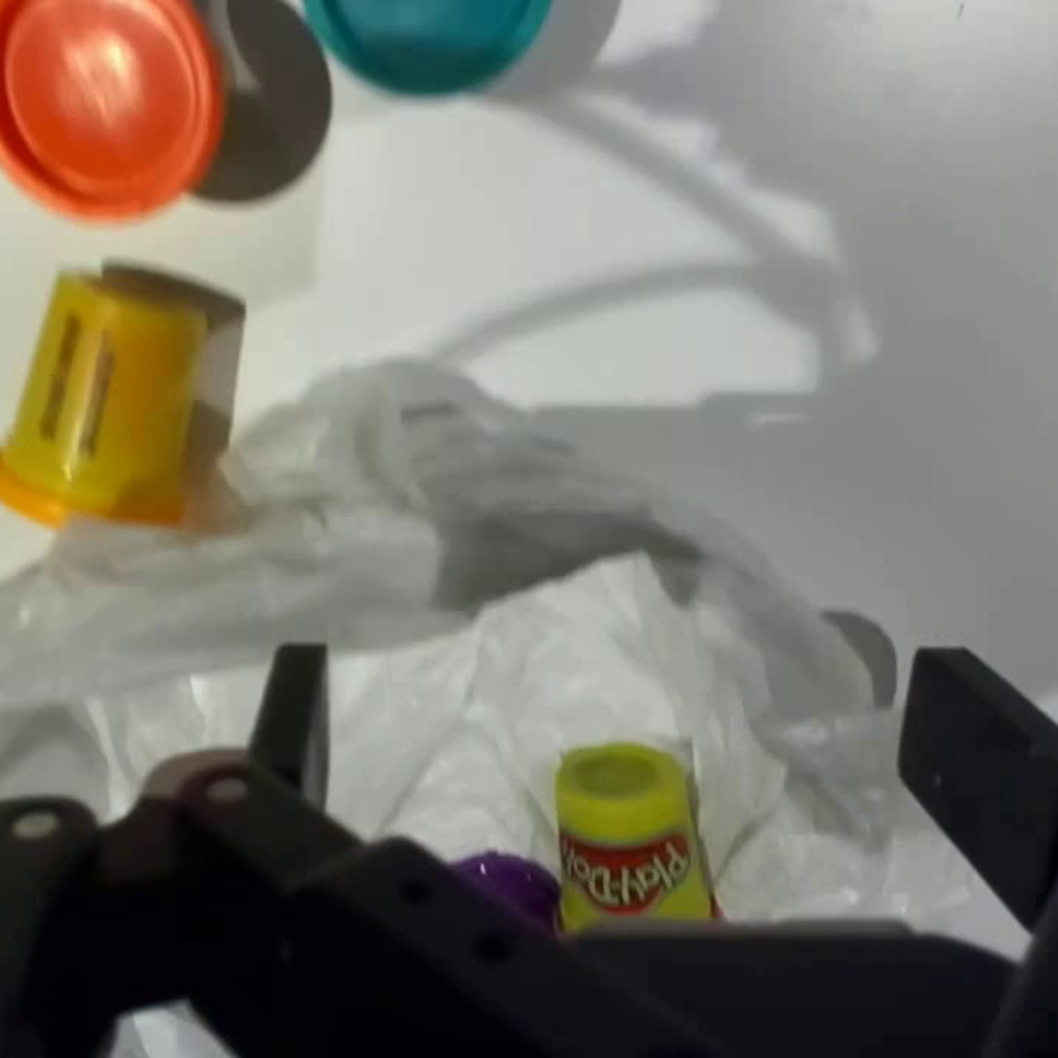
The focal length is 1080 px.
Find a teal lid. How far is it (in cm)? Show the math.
Location: (429, 46)
Opposite edges: (326, 47), (528, 47)
Size in the image = 528 - 326 = 202 px
Actual size: about 3.9 cm
Distance from the camera = focal length * actual size / size in the image = 1080 * 3.9 / 202 = 20.9 cm
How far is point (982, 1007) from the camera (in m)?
0.086
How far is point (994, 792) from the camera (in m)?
0.136
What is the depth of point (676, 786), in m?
0.308
